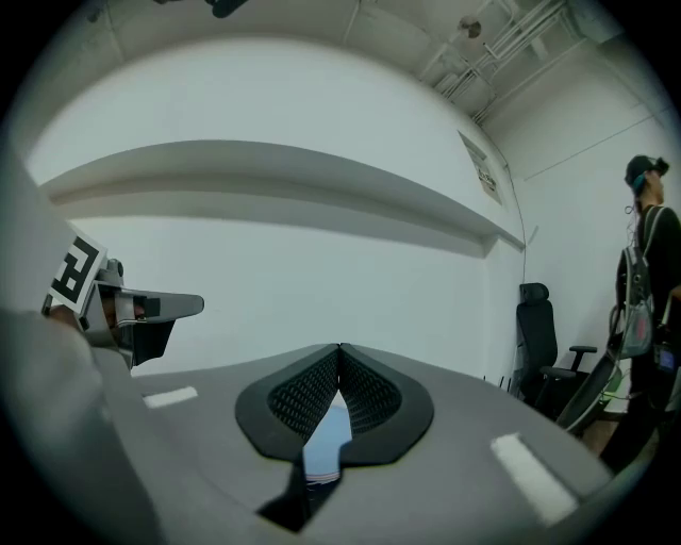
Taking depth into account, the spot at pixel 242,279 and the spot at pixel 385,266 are 46.2cm apart.
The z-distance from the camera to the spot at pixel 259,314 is 39.8cm.
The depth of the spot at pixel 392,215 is 61.1cm.
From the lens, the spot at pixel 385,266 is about 56.1cm away.
